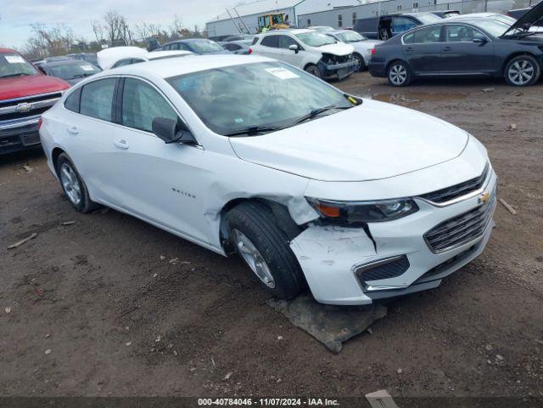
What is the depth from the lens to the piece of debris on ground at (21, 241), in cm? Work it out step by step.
Edges: (8, 249), (37, 233)
Real span across the view ≈ 36.6 cm
Apparent span = √((37 - 8)² + (249 - 233)²) = 33 px
Focal length ≈ 460 px
Depth = focal length × real span / apparent span = 460 × 36.6 / 33 = 510.2 cm
